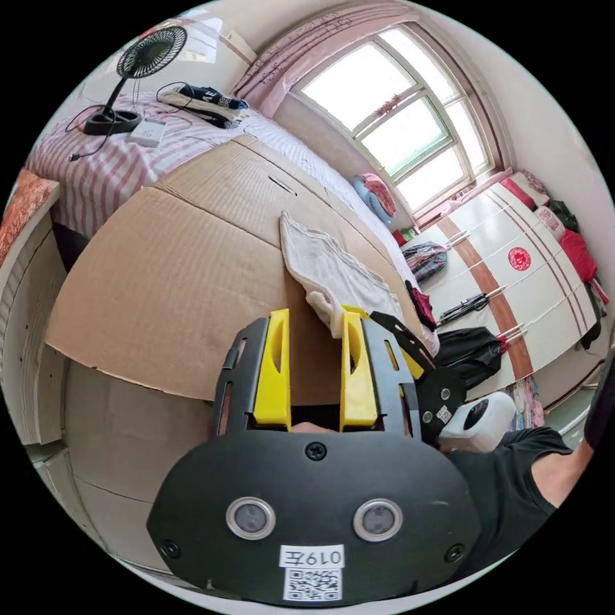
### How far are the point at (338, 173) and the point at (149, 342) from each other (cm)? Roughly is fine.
277

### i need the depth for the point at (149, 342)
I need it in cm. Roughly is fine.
15

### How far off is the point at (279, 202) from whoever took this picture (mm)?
496

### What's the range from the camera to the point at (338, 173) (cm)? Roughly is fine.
205

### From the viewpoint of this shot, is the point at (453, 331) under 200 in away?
Yep

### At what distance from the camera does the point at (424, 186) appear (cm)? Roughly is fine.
261

